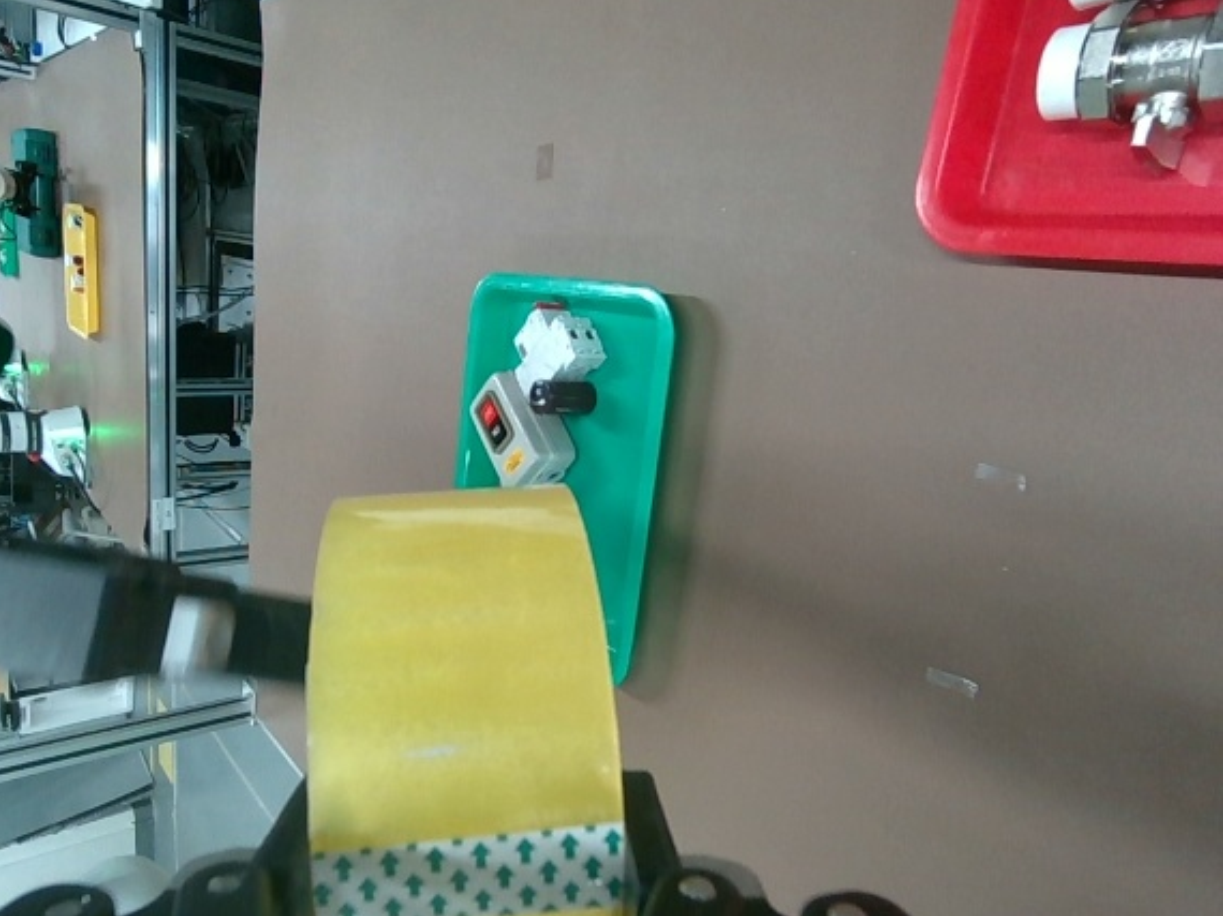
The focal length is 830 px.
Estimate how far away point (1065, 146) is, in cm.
41.9
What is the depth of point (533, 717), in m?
0.125
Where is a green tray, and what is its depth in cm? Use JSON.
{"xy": [610, 477], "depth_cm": 70.5}
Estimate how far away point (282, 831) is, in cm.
13.2
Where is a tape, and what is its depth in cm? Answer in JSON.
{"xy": [466, 835], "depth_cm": 12.1}
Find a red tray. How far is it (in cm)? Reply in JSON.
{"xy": [1015, 185], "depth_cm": 43.8}
